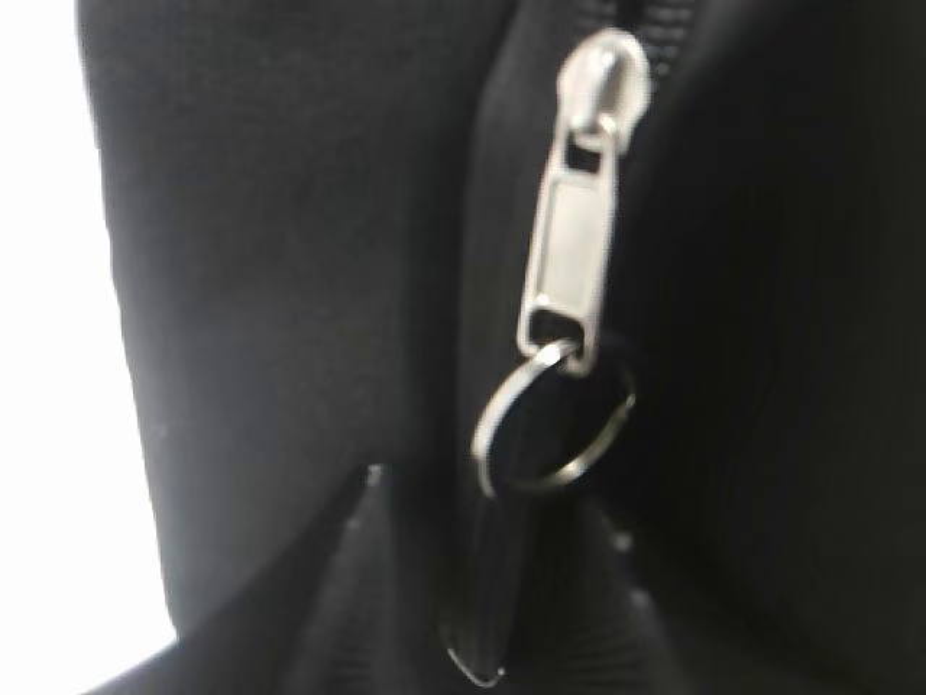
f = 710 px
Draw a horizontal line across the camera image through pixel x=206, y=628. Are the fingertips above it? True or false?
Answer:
true
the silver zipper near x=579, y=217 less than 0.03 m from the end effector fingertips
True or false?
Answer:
false
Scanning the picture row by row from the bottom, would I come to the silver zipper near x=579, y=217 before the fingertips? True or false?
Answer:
false
